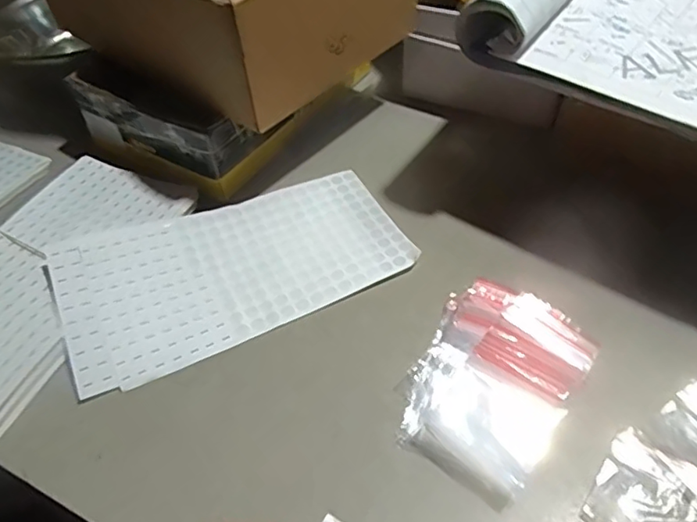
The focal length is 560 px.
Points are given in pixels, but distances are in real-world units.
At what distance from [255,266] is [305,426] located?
0.14 meters

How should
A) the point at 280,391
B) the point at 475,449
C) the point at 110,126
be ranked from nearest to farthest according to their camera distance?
the point at 475,449, the point at 280,391, the point at 110,126

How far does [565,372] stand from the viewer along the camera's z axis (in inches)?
13.84

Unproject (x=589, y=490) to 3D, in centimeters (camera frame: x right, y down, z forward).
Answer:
(13.5, 12.9, 31.7)

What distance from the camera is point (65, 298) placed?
40.9 centimetres

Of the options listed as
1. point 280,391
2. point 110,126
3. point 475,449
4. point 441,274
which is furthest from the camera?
point 110,126

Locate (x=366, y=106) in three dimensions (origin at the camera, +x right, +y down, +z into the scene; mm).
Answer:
(19, -160, 583)

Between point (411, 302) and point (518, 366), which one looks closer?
point (518, 366)

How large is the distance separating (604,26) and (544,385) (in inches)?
10.10

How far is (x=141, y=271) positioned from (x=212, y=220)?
0.07m

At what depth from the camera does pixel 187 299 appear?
1.382 ft

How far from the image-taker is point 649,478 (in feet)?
1.05

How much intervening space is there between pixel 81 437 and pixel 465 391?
0.800ft

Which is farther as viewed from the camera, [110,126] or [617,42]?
[110,126]

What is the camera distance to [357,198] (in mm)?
487

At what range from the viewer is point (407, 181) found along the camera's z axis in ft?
1.67

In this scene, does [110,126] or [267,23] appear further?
[110,126]

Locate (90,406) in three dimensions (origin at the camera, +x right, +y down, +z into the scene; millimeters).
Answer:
(-170, 96, 371)

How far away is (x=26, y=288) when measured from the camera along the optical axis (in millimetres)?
427

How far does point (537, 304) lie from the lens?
1.219 ft

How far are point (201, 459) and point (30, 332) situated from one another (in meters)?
0.16

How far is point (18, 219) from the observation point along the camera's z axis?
1.568ft

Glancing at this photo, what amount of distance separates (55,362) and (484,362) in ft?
0.94
